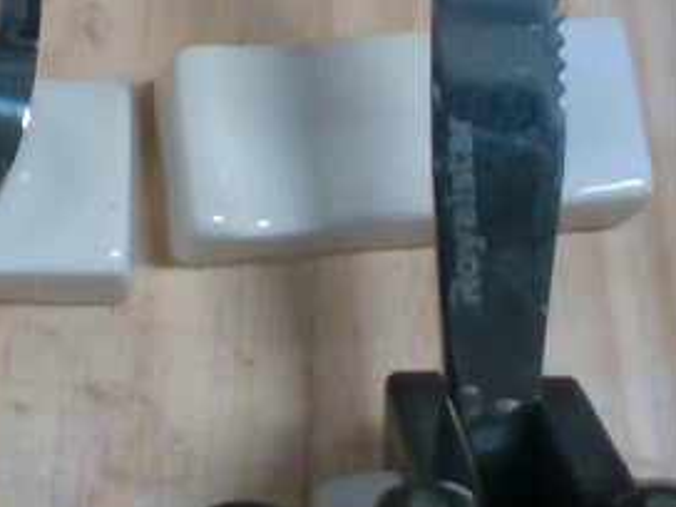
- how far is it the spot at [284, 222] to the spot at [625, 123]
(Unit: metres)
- About 0.057 m.
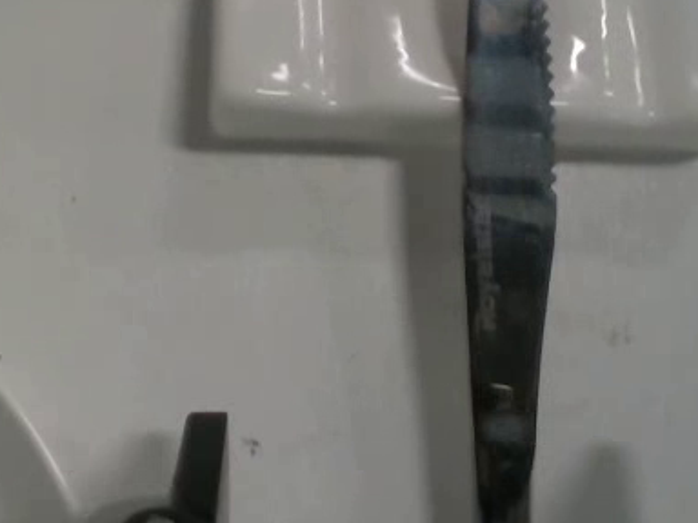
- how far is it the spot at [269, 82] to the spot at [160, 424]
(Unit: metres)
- About 0.068 m.
